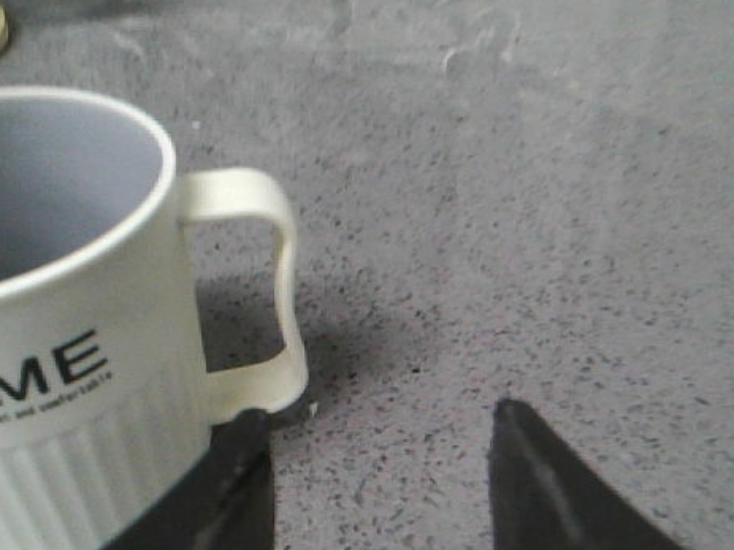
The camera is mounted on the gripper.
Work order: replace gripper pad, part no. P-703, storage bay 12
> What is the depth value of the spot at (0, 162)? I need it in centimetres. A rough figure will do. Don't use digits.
twenty centimetres
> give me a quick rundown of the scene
A cream-white mug with dark lettering and a ribbed lower half sits on a speckled grey surface, partly cut off by the frame. Two dark, blurry gripper fingers poke in from the bottom edge. The right side of the surface is mostly clear.
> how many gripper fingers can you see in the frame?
Two gripper fingers are visible.
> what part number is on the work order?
The part number is P-703.
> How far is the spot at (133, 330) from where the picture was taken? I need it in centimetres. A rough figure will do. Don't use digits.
sixteen centimetres
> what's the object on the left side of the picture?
a cream-white mug with a handle
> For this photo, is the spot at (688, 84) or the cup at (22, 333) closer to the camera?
the cup at (22, 333)
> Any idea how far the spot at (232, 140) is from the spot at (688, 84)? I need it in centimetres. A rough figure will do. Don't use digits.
twenty-four centimetres
